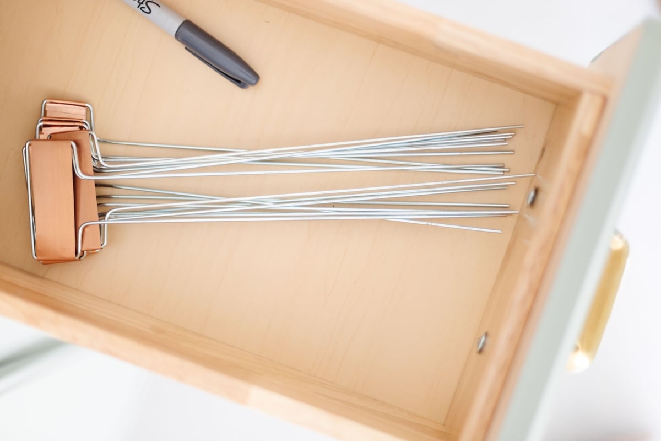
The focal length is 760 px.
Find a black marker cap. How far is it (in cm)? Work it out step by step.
Position in the image: (215, 55)
Edge pixels: (179, 27), (255, 84)
Size in the image = √((255 - 179)² + (84 - 27)²) = 95 px
Real size ≈ 5.2 cm
Depth = focal length × real size / size in the image = 760 × 5.2 / 95 = 41.6 cm
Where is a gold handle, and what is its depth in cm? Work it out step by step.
Position in the image: (600, 307)
Edge pixels: (578, 371), (624, 238)
Size in the image = √((624 - 578)² + (371 - 238)²) = 141 px
Real size ≈ 7.3 cm
Depth = focal length × real size / size in the image = 760 × 7.3 / 141 = 39.3 cm
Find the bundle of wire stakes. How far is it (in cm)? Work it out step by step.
Position in the image: (281, 163)
Edge pixels: (27, 171), (531, 175)
Size in the image = √((531 - 27)² + (175 - 171)²) = 504 px
Real size ≈ 28.3 cm
Depth = focal length × real size / size in the image = 760 × 28.3 / 504 = 42.7 cm
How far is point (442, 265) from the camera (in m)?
0.425
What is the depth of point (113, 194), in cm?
43.8
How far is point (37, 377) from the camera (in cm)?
53.7
